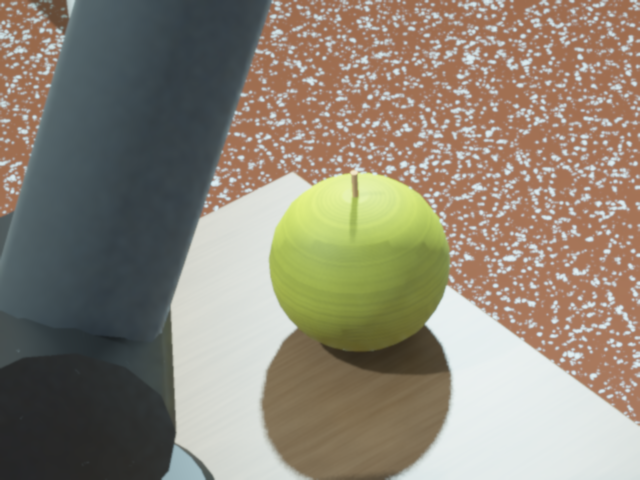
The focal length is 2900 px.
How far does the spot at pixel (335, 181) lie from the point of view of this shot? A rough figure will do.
41 inches
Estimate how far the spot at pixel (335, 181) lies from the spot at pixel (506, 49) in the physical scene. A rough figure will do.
54 inches
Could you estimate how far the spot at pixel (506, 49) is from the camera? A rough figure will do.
94 inches
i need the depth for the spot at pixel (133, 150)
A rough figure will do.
32 inches
